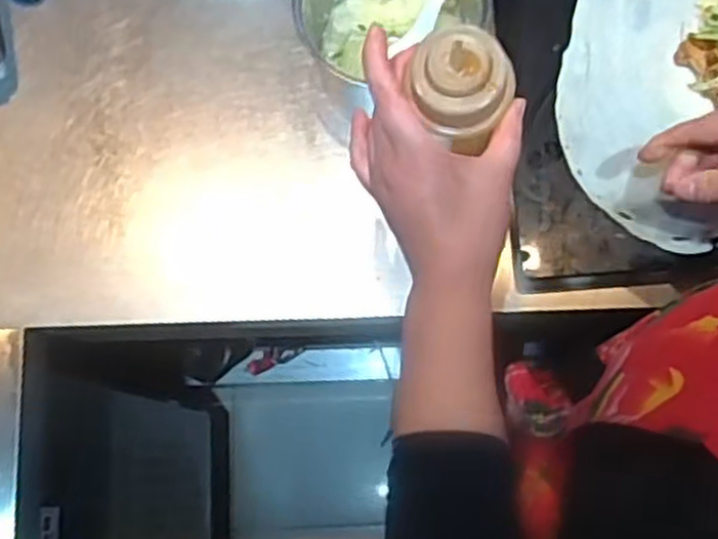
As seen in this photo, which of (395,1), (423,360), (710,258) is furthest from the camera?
(395,1)

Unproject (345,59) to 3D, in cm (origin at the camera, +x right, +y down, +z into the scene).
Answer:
(-1.0, -17.6, 69.2)

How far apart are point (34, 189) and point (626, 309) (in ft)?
1.607

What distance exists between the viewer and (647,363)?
29.9cm

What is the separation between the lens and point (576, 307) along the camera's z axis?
0.628 meters

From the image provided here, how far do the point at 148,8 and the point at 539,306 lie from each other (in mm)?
418

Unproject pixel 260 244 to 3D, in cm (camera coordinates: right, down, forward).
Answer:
(-7.9, -2.0, 66.7)

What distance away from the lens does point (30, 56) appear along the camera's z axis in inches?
27.98

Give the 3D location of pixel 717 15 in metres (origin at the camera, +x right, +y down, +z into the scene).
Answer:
(0.280, -0.197, 0.624)

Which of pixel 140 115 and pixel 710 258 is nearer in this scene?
pixel 710 258

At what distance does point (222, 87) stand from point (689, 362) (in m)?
0.507

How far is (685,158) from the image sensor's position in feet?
1.788

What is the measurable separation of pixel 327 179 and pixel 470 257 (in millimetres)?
241

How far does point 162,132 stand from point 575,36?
0.346 meters

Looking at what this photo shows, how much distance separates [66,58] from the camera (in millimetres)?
707

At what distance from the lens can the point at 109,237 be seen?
0.669 meters

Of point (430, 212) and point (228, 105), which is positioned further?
point (228, 105)

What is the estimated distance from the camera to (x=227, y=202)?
0.676 meters

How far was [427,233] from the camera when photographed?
464mm

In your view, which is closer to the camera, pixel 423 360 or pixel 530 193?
pixel 423 360

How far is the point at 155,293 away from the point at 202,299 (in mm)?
37

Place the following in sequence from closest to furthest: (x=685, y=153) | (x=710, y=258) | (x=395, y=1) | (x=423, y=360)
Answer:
(x=423, y=360) → (x=685, y=153) → (x=710, y=258) → (x=395, y=1)

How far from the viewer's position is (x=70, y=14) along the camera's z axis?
719mm
